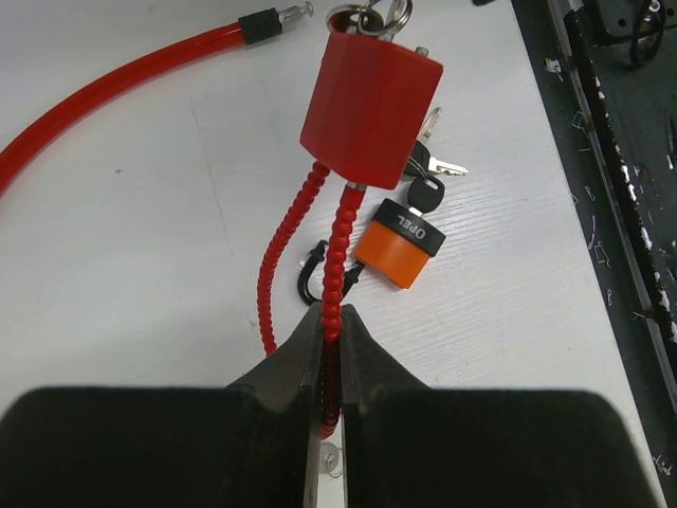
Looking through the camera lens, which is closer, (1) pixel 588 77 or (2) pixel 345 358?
(2) pixel 345 358

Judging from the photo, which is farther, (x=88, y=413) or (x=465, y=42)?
(x=465, y=42)

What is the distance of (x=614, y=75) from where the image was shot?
0.299 metres

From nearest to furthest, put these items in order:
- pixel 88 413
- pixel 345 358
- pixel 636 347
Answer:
pixel 88 413, pixel 345 358, pixel 636 347

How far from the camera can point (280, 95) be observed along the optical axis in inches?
10.74

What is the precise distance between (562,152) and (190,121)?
27.0cm

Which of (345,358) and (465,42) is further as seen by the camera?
(465,42)

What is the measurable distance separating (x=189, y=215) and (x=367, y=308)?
0.422ft

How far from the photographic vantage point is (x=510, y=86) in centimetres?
29.2

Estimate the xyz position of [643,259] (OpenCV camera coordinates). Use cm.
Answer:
(22.2, 0.0, 29.8)

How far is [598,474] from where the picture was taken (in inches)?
1.19

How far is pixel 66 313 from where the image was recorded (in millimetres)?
250

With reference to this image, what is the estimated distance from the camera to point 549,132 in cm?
29.2

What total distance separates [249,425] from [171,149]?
263mm

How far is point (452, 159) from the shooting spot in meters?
0.283

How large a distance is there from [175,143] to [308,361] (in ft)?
0.727

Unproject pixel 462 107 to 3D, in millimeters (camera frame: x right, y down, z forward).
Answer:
(85, -107, 286)

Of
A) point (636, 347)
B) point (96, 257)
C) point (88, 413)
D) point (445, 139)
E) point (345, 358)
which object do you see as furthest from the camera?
point (636, 347)

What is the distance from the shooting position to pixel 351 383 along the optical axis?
0.079 m

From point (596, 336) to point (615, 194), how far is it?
10.9 cm

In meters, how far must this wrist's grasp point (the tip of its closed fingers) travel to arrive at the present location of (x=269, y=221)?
0.132

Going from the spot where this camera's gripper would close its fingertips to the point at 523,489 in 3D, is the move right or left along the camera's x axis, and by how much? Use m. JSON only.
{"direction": "right", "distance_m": 0.017}

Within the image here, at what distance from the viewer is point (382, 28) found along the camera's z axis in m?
0.095

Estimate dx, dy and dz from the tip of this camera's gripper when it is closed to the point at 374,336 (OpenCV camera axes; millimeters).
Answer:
(26, 31, 119)

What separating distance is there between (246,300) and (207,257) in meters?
0.037

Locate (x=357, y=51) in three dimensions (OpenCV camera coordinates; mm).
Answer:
(4, -46, 90)

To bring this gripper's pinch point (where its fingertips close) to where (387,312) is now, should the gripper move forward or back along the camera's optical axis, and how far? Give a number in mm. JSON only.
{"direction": "forward", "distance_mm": 121}
